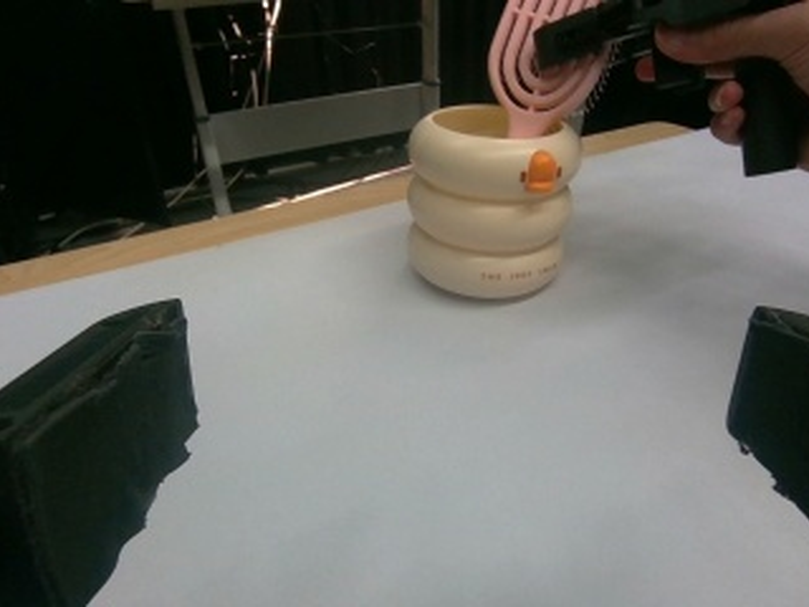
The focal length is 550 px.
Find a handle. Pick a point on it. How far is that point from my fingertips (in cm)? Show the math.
Where the fingertips would meet: at (456, 340), depth ≈ 11.4 cm
Handle: at (772, 94), depth ≈ 27.4 cm
Ahead = object depth - fingertip depth = 27.4 - 11.4 = 16.0 cm
Right of the fingertips ≈ 17.3 cm
Down from the fingertips ≈ -11.3 cm
Straight-line distance = √(ahead² + right² + down²) = √(16.0² + 17.3² + (-11.3)²) = 26.1 cm
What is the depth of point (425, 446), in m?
0.25
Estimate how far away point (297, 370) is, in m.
0.29
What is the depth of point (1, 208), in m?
1.46
